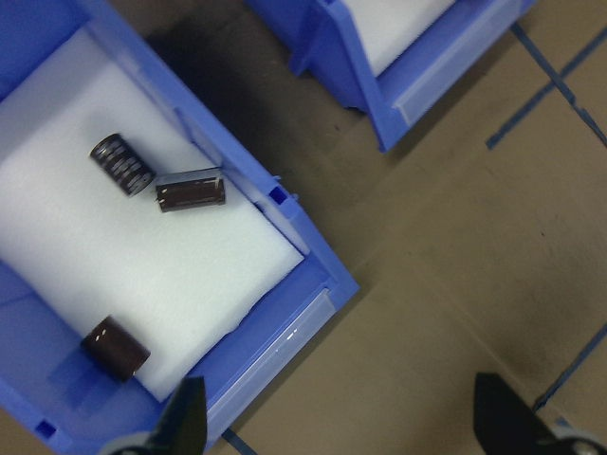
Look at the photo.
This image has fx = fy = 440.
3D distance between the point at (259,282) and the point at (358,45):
7.9in
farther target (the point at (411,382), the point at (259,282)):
The point at (411,382)
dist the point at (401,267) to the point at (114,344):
10.3in
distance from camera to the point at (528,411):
4.7in
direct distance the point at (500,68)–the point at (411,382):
12.7in
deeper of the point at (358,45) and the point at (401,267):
The point at (401,267)
